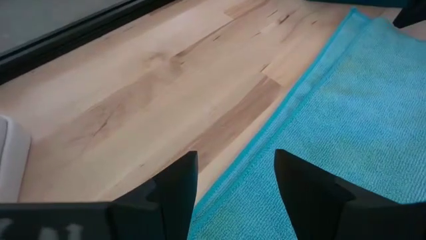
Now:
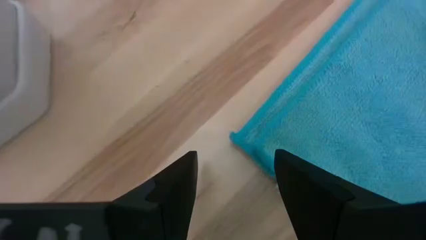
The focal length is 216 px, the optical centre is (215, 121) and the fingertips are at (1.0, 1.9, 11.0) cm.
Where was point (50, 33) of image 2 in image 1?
[31, 137]
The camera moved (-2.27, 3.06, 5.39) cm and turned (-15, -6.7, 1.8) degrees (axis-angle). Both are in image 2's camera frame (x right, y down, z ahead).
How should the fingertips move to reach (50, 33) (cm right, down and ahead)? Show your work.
Match in image 1: (31, 137)
Lens distortion: small
With the camera's turn undone = (31, 137) rotated by (15, 6.7, -1.8) degrees = (69, 86)
Disparity in y = 86 − 33 = 53 px
Pixels from centre = 86 − 121 = -35 px
Depth = (focal length × move down − pixels from centre × move ahead) ÷ disparity = (216 × 3.06 − (-35) × 5.39) ÷ 53 = (660.96 − (-188.65)) ÷ 53 = 849.61 ÷ 53 = 16.0 cm
Right of the camera ≈ -12.4 cm
Down from the camera ≈ -6.6 cm
From the fingertips = (right, down, depth) − fingertips = (-12.4, -6.6, 16.0) − (1.0, 1.9, 11.0) = (-13.4, -8.5, 5.0) cm
If I closed now, would that point be between the fingertips? no
